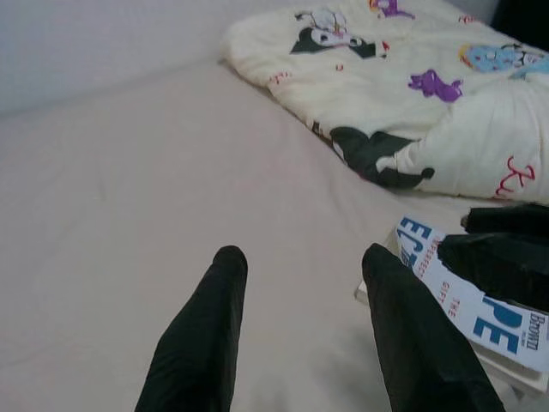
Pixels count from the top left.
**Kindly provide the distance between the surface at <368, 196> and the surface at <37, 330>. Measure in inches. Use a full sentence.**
The Euclidean distance from the surface at <368, 196> to the surface at <37, 330> measures 18.1 inches.

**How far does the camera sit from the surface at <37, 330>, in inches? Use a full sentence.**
The surface at <37, 330> appears at a camera distance of 15.9 inches.

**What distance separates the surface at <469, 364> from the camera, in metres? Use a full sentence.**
The surface at <469, 364> lies at roughly 0.063 metres from the camera.

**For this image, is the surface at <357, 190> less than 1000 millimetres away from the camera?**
yes

